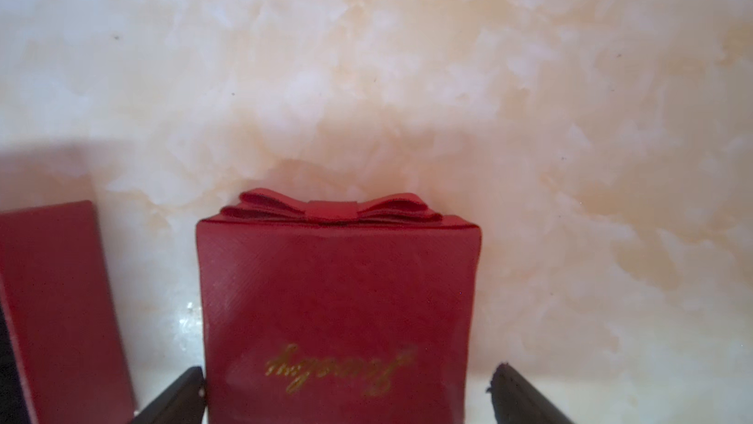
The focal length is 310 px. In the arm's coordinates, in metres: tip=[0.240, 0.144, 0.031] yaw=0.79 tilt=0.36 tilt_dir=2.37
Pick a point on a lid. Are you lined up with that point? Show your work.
Lid: pixel (335, 306)
Spot straight below the gripper: (347, 386)
Offset right in the picture: about -0.003 m
Offset up in the picture: about 0.025 m
Picture right, in the arm's axes = (cos(yaw), sin(yaw)) = (cos(0.79), sin(0.79)) = (0.704, 0.710)
Picture up, in the arm's axes = (-sin(yaw), cos(yaw)) = (-0.710, 0.704)
Move = offset right * picture right + offset up * picture up = -0.003 * (0.704, 0.710) + 0.025 * (-0.710, 0.704) = (-0.020, 0.015) m
Goal = tip + move = (0.240, 0.144) + (-0.020, 0.015) = (0.220, 0.159) m
Distance to move = sqrt((-0.020)^2 + 0.015^2) = 0.025 m
Lined up (within 0.02 m)? 0.025 >= 0.02, so no
